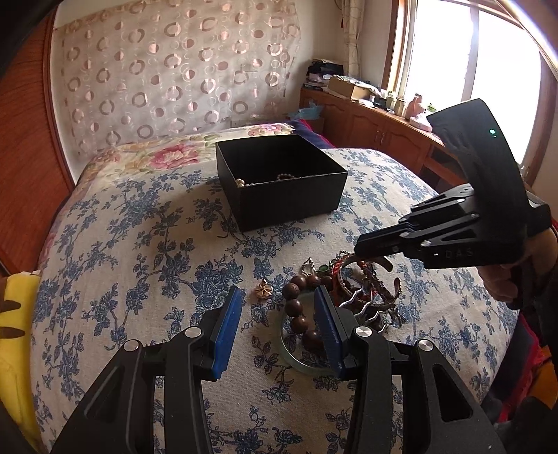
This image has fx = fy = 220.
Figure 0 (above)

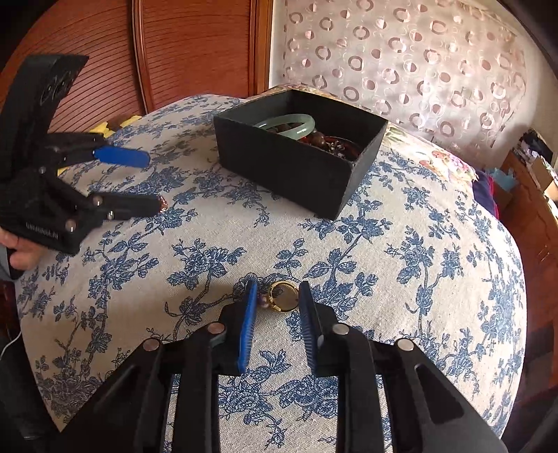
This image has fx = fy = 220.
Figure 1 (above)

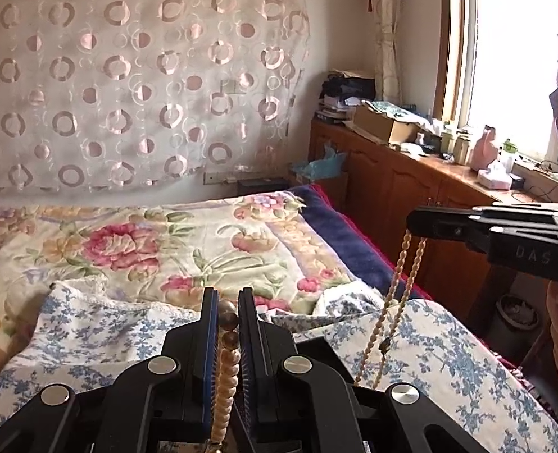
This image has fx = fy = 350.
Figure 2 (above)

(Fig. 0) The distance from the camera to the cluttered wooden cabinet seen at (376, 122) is 129.1 cm.
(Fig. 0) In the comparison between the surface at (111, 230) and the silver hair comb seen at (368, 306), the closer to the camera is the silver hair comb seen at (368, 306).
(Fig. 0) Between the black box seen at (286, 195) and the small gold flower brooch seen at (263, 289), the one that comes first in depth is the small gold flower brooch.
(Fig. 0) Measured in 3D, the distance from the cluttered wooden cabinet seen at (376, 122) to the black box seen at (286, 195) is 151.5 cm.
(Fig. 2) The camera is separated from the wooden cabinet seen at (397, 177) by 172.9 cm.
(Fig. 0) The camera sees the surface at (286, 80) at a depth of 174.1 cm.
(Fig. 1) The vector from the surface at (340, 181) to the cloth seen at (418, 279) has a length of 9.8 cm.
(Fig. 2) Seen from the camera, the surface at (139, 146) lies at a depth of 189.9 cm.
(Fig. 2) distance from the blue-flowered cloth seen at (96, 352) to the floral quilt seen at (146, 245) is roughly 55.2 cm
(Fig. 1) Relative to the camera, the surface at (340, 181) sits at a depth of 13.6 cm.
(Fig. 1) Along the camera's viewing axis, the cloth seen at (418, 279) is 13.8 cm out.
